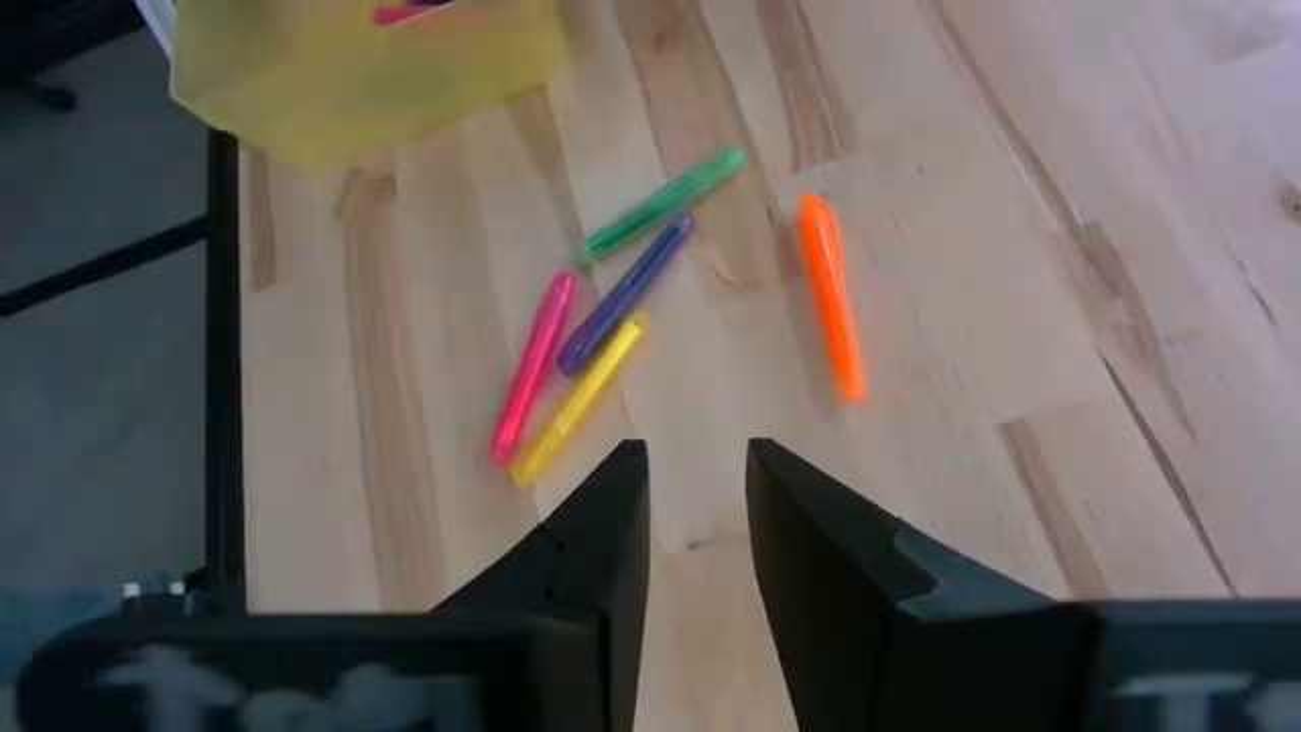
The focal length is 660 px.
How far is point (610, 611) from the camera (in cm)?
6.1
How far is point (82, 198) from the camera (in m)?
1.713
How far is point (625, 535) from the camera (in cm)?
7.3
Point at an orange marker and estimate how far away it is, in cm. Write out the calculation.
Position in the image: (832, 301)
Edge pixels: (813, 194), (846, 399)
Size in pixels = √((846 - 813)² + (399 - 194)²) = 208 px
True size ≈ 8.8 cm
Distance from the camera = focal length × true size / size in pixels = 660 × 8.8 / 208 = 27.9 cm
